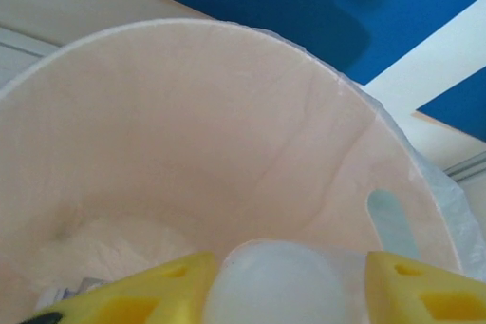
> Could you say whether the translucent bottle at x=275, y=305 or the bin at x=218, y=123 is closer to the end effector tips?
translucent bottle
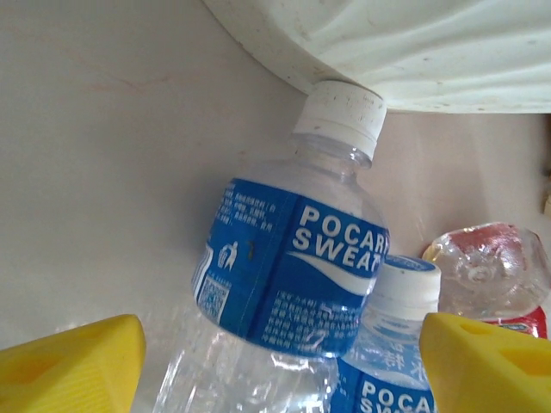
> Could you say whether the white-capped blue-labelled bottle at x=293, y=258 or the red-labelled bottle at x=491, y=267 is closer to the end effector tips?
white-capped blue-labelled bottle
